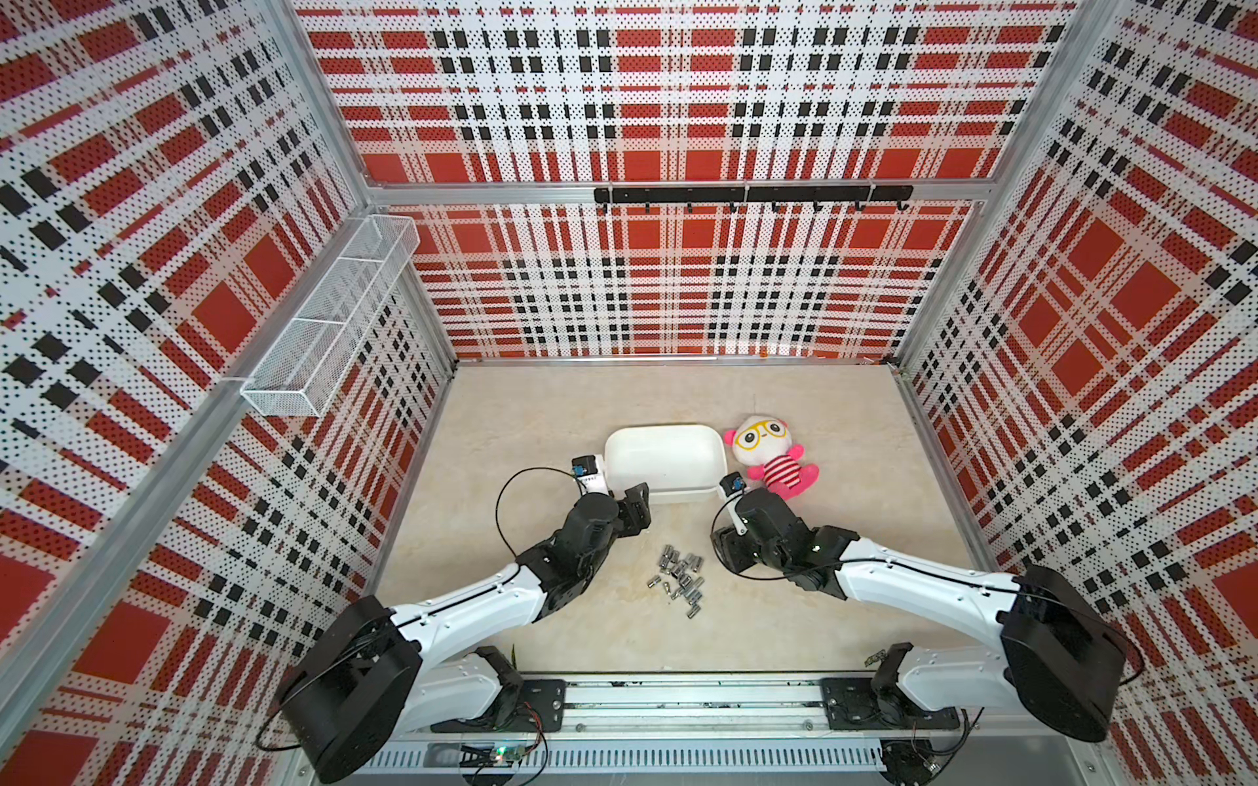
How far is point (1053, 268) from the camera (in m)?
0.812
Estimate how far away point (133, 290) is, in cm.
52.0
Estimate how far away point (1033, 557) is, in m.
0.860
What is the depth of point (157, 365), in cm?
54.6
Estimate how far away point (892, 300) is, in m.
1.143
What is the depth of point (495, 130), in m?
0.842
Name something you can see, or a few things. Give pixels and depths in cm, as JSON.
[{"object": "green circuit board", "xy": [502, 756], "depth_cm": 70.0}, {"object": "white wire mesh basket", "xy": [295, 374], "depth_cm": 69.4}]
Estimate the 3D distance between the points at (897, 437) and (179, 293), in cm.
124.7
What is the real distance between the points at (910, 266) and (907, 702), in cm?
86.1
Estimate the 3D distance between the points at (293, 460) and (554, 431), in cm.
48.5
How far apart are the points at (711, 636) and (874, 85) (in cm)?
96.2
